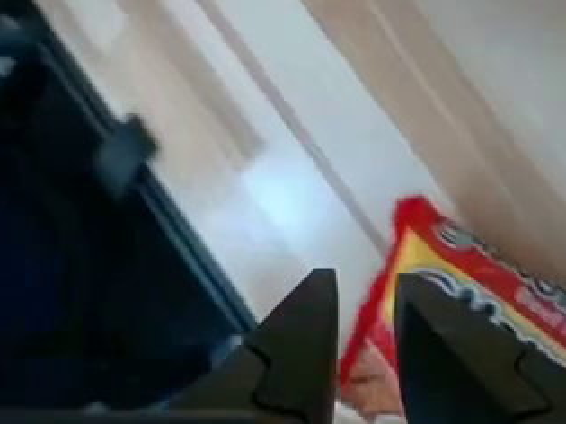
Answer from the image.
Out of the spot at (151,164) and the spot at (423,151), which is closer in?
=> the spot at (423,151)
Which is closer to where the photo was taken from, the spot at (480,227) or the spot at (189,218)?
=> the spot at (480,227)
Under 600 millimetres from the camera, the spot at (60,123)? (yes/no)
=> yes
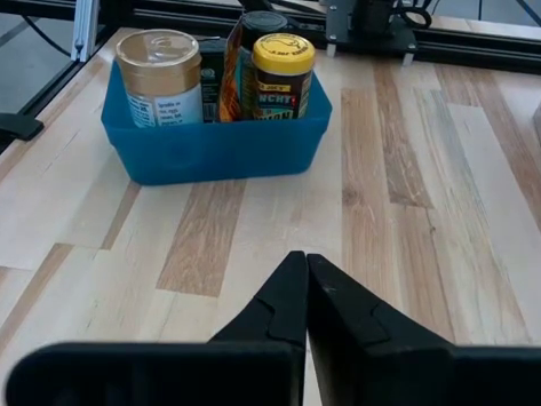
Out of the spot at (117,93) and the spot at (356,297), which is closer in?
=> the spot at (356,297)
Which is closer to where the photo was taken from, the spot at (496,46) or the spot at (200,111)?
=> the spot at (200,111)
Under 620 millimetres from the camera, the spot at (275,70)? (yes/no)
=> yes
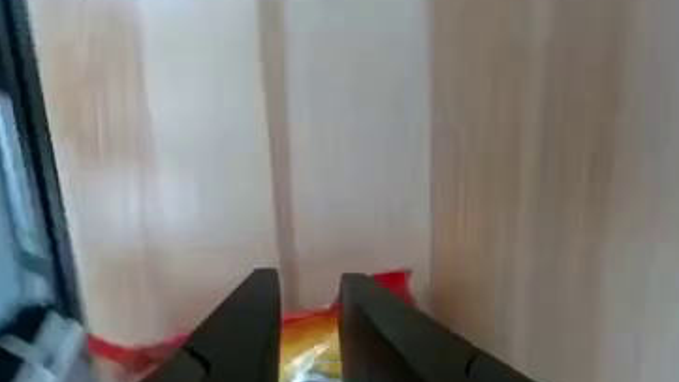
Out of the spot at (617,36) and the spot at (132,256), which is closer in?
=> the spot at (617,36)
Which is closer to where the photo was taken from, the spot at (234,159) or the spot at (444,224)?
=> the spot at (444,224)
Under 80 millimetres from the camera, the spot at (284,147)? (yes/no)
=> no
